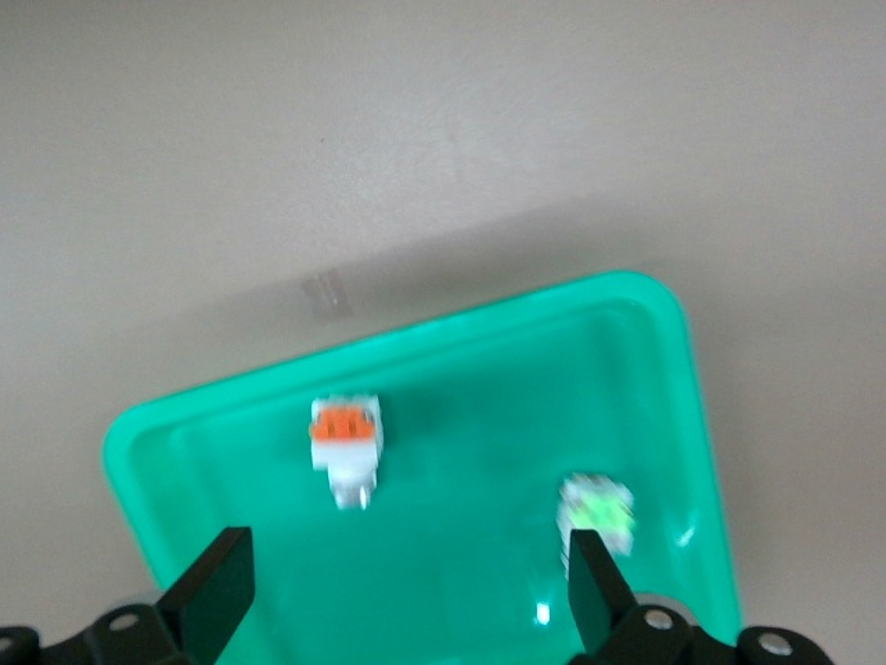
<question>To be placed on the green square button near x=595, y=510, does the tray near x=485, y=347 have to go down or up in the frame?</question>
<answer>Down</answer>
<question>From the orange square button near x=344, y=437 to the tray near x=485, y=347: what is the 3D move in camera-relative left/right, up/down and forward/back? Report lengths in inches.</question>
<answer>Right: 3.1 inches, up: 1.9 inches, forward: 0.8 inches</answer>
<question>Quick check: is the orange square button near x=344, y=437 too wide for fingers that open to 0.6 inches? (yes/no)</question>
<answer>Yes</answer>
